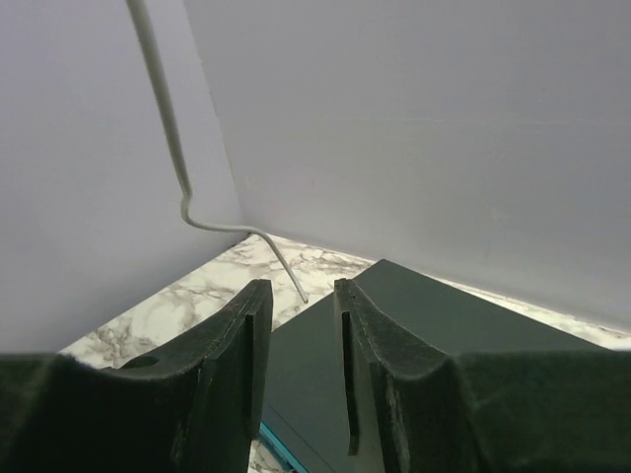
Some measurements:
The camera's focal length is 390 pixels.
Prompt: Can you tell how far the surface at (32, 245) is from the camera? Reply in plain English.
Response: 21.9 in.

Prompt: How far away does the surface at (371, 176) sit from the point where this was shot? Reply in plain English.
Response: Approximately 23.5 in.

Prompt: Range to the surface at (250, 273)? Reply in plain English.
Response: Depth: 26.9 in.

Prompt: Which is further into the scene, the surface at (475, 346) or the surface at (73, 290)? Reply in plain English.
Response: I think the surface at (73, 290).

